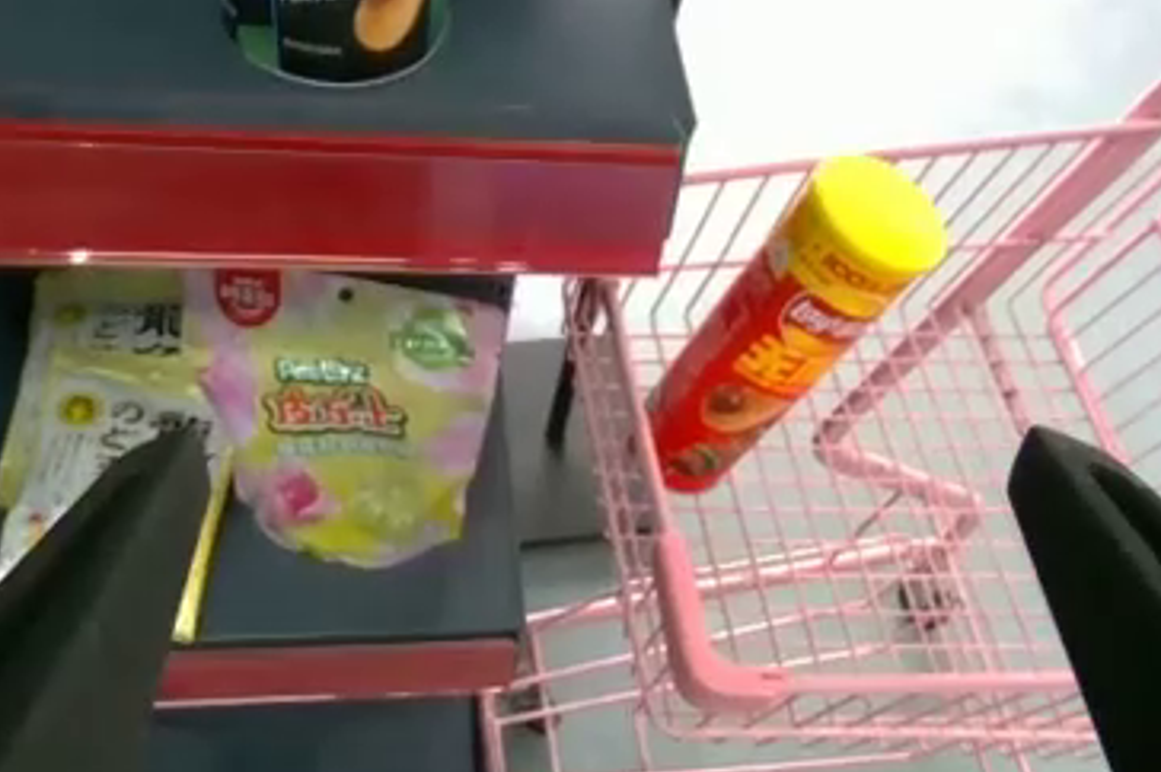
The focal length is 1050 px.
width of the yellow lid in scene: 0.067 m
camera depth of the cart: 0.452 m
